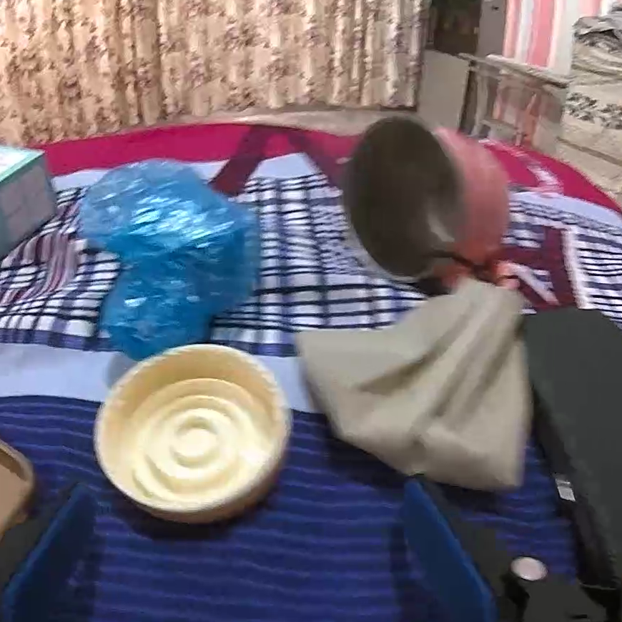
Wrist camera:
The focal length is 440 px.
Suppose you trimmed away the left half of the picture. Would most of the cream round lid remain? no
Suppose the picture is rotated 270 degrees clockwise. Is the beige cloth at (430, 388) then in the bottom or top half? top
